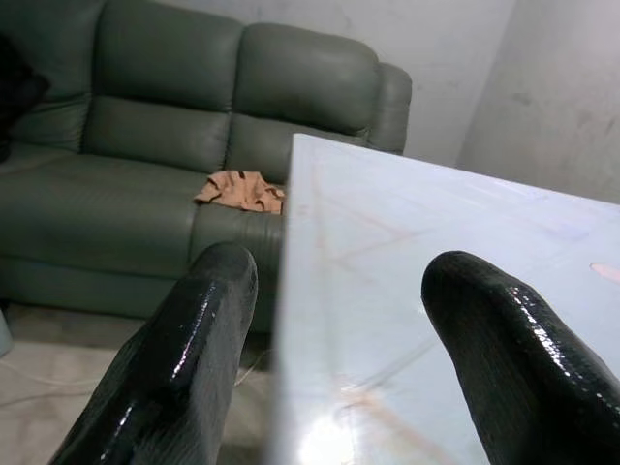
Find the distance between the spot at pixel (181, 222) and the camera. I need it in cm.
101.6 centimeters
Of the two, the spot at pixel (387, 355) and the spot at pixel (102, 217), which is closest to the camera?
the spot at pixel (387, 355)
Is the spot at pixel (68, 375) nearer the camera than the spot at pixel (464, 272), or is it the reverse?
the spot at pixel (464, 272)
I want to know how far the spot at pixel (279, 342) is from the spot at pixel (464, 272). I need it in cm.
17.6 centimeters
Farther one, the spot at pixel (533, 358) or the spot at pixel (279, 342)?
the spot at pixel (279, 342)
how far is it the spot at pixel (68, 375) to the spot at pixel (181, 222)
I need it in cm.
47.8 centimeters
What distance separates the spot at pixel (387, 355) from the spot at pixel (102, 217)? I need it in cm.
92.9 centimeters
